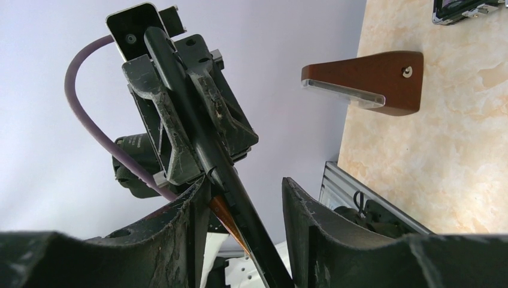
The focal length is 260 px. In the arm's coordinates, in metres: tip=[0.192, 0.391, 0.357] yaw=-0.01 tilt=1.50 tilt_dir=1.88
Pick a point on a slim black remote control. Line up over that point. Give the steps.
Slim black remote control: pixel (197, 138)
Going straight down, the gripper lands: right of the picture
Error right in the picture ≈ 0.024 m, after correcting for the viewing angle (in raw pixels, the point is left of the landing spot)
Error up in the picture ≈ 0.014 m
Picture right, in the arm's axes = (cos(yaw), sin(yaw)) = (cos(-0.01), sin(-0.01)) = (1.000, -0.010)
Picture up, in the arm's axes = (-sin(yaw), cos(yaw)) = (0.010, 1.000)
Move = error right * picture right + error up * picture up = 0.024 * (1.000, -0.010) + 0.014 * (0.010, 1.000) = (0.024, 0.014) m
Goal = tip + move = (0.192, 0.391) + (0.024, 0.014) = (0.216, 0.405) m
Length of the move = sqrt(0.024^2 + 0.014^2) = 0.028 m
Lined up before the move (within 0.02 m)? 0.028 >= 0.02, so no
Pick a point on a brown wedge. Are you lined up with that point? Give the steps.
Brown wedge: pixel (365, 81)
Going straight down, the gripper lands: right of the picture
Error right in the picture ≈ -0.168 m
Error up in the picture ≈ 0.221 m
Picture right, in the arm's axes = (cos(yaw), sin(yaw)) = (cos(-0.01), sin(-0.01)) = (1.000, -0.010)
Picture up, in the arm's axes = (-sin(yaw), cos(yaw)) = (0.010, 1.000)
Move = error right * picture right + error up * picture up = -0.168 * (1.000, -0.010) + 0.221 * (0.010, 1.000) = (-0.166, 0.223) m
Goal = tip + move = (0.192, 0.391) + (-0.166, 0.223) = (0.026, 0.614) m
Length of the move = sqrt((-0.166)^2 + 0.223^2) = 0.278 m
Lined up (within 0.02 m)? 0.278 >= 0.02, so no
